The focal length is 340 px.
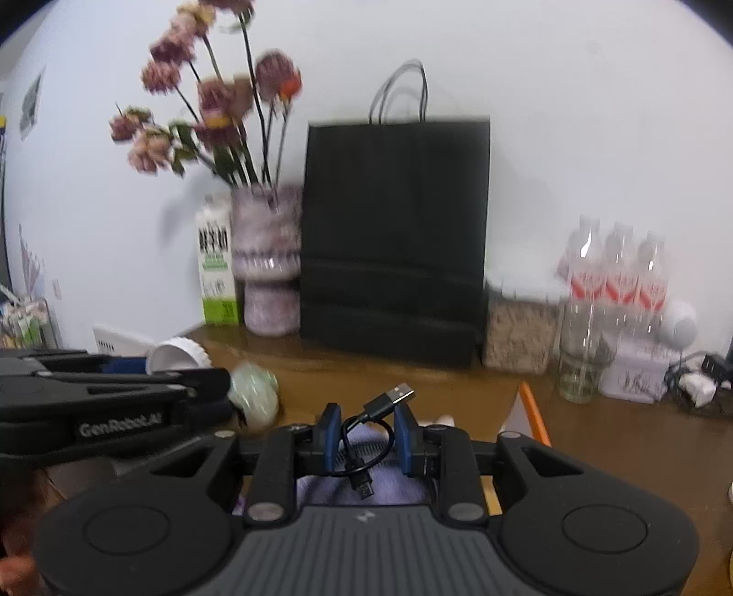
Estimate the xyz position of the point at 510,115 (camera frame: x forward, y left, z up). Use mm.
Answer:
(401, -213, 322)

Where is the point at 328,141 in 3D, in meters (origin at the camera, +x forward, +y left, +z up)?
(0.405, 0.053, 0.254)

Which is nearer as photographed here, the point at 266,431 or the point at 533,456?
the point at 533,456

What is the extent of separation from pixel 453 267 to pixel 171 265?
660mm

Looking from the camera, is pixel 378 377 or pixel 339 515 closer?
pixel 339 515

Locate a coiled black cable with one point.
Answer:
(366, 435)

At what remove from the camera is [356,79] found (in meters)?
0.448

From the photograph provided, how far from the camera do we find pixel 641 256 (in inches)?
15.09

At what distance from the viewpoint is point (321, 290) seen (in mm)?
476

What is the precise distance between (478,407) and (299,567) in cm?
27.2

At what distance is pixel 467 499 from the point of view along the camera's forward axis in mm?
60

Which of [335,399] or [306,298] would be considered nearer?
[335,399]

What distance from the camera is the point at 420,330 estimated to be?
0.445 metres

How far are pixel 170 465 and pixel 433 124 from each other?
1.382 ft

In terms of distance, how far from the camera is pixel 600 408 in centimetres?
34.3

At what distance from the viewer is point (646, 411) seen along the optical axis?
325 mm

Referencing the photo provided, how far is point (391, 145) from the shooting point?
0.382 m

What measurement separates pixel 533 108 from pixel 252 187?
0.435 metres
